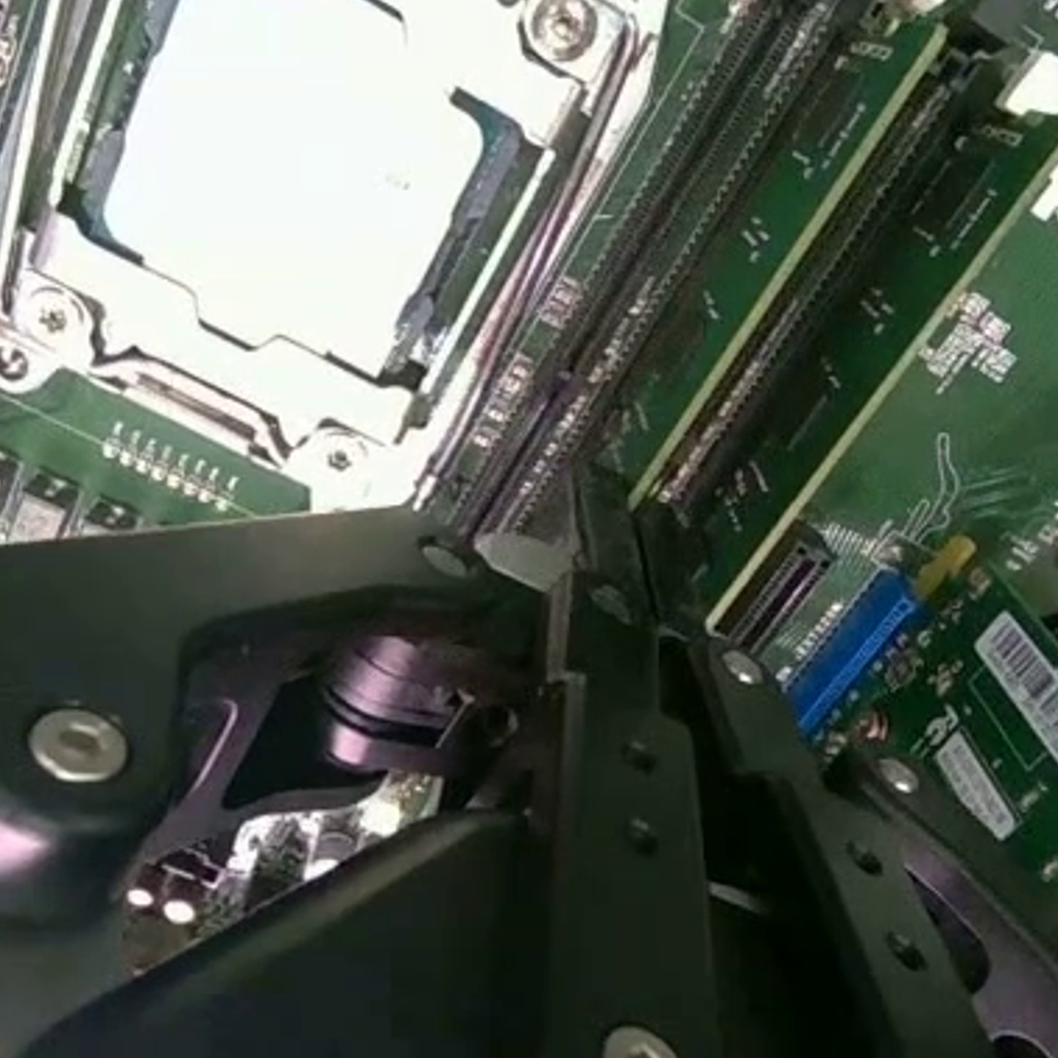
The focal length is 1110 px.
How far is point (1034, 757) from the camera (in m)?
0.14
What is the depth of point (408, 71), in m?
0.14
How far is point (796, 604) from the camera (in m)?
0.18
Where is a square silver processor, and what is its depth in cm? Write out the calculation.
Location: (341, 138)
Opposite edges: (80, 59), (566, 242)
Size in pixels = √((566 − 80)² + (242 − 59)²) = 519 px
Actual size ≈ 6.9 cm
Distance = focal length × actual size ÷ size in pixels = 1110 × 6.9 ÷ 519 = 14.8 cm
